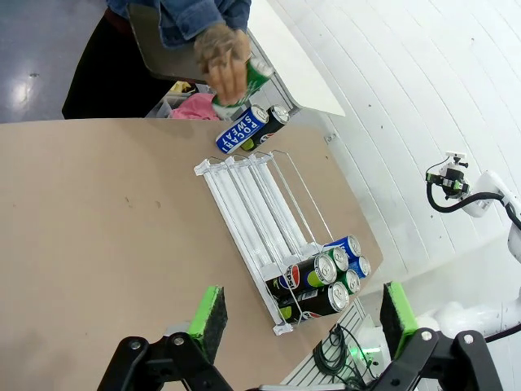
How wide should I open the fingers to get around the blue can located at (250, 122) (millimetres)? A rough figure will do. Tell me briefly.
Around 46 millimetres across.
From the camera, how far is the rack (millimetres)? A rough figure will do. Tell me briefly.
About 644 millimetres from the camera.
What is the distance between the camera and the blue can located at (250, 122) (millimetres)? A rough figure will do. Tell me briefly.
I'd estimate 612 millimetres.
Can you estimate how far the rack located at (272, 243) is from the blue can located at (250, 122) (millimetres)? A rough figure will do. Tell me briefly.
That's roughly 266 millimetres.
